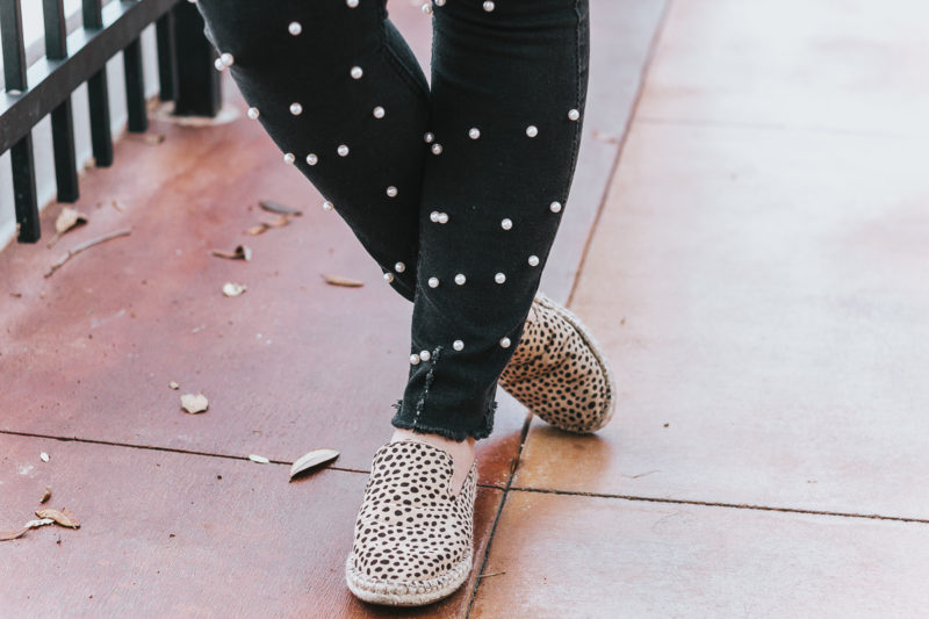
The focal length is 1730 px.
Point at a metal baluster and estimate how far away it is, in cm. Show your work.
Position in the image: (135, 87)
Edges: (132, 41), (138, 132)
Size in the image = √((138 - 132)² + (132 - 41)²) = 91 px
Actual size ≈ 11.0 cm
Distance from the camera = focal length · actual size / size in the image = 1730 · 11.0 / 91 = 209.1 cm
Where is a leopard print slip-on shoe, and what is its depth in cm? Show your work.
Position in the image: (412, 527)
Edges: (397, 605), (427, 444)
Size in the image = √((427 - 397)² + (605 - 444)²) = 164 px
Actual size ≈ 12.7 cm
Distance from the camera = focal length · actual size / size in the image = 1730 · 12.7 / 164 = 134.0 cm
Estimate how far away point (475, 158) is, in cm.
128.6
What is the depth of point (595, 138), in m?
2.202
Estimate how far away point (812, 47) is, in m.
2.647
